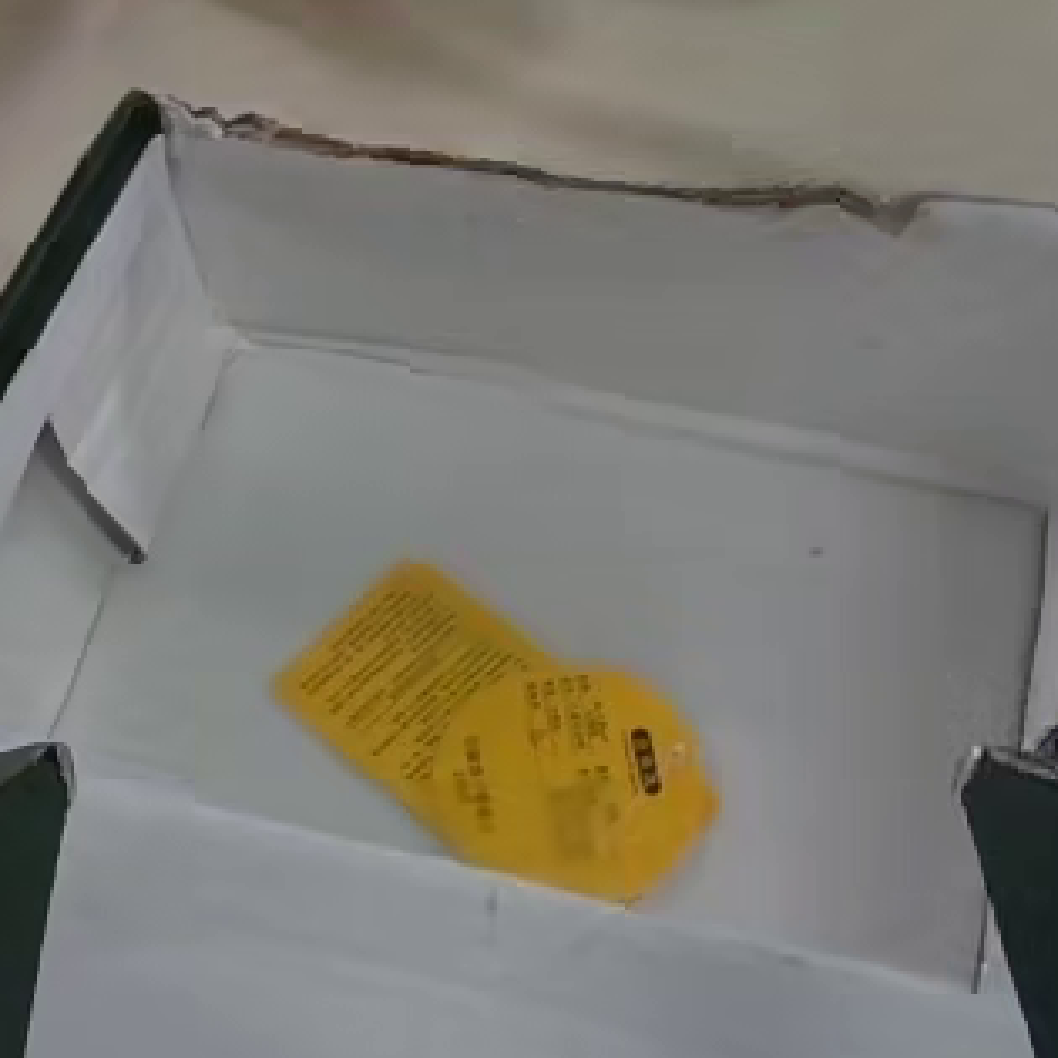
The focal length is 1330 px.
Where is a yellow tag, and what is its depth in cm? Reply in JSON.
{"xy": [569, 777], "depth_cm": 22.0}
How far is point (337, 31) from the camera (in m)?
0.308
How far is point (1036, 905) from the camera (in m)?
0.094
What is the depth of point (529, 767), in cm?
22.2
